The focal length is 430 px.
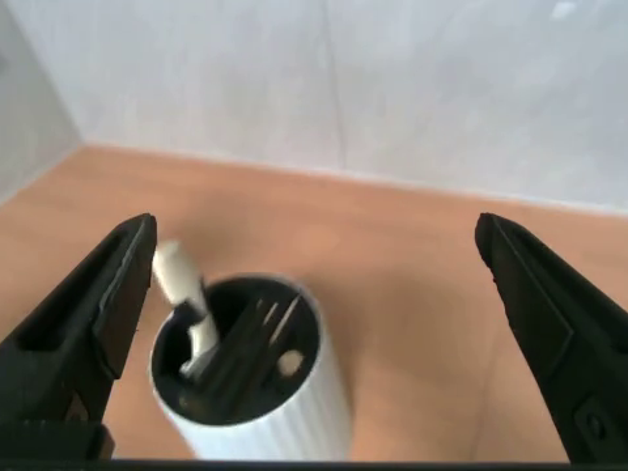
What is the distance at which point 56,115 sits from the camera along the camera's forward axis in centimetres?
107.1

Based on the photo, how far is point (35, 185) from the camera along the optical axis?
1.06 meters

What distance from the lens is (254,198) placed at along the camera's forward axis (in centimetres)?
87.5

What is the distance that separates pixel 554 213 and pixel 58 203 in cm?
104.2

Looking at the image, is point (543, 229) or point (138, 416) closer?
point (138, 416)

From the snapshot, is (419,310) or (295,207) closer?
(419,310)

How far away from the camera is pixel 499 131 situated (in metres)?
0.67

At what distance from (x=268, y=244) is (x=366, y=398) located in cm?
33.5

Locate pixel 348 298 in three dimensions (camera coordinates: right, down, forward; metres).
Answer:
(0.050, 0.094, 0.635)

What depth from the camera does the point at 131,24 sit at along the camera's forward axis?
829 millimetres

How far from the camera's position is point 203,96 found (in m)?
0.87

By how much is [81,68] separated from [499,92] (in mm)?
911

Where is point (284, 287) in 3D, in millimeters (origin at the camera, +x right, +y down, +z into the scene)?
(-27, 47, 386)

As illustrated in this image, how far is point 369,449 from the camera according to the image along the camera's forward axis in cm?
47.2

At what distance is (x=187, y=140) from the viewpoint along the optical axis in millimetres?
991

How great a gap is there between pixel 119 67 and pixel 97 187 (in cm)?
29.0

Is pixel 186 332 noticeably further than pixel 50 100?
No

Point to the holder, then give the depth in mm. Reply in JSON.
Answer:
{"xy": [250, 386], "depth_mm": 324}
